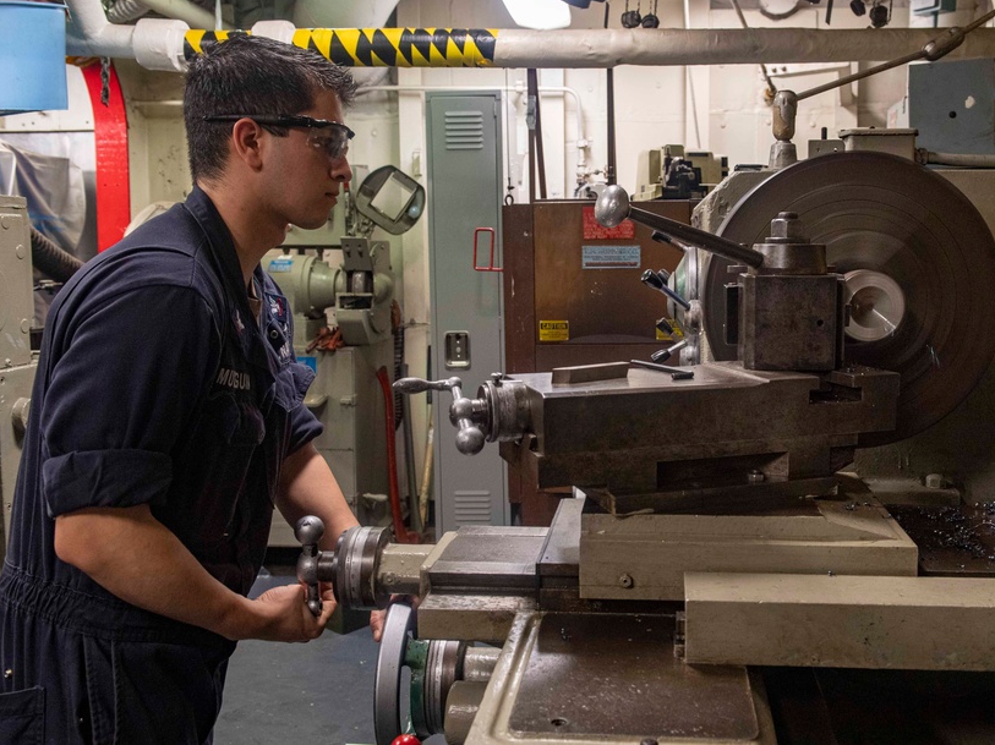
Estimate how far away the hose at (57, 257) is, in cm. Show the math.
Endpoints: (30, 229), (82, 265)
Physical size ≈ 17.8 cm
Size in the image = √((82 - 30)² + (265 - 229)²) = 63 px
Focal length ≈ 810 px
Distance from the camera = focal length × physical size / size in the image = 810 × 17.8 / 63 = 228.9 cm
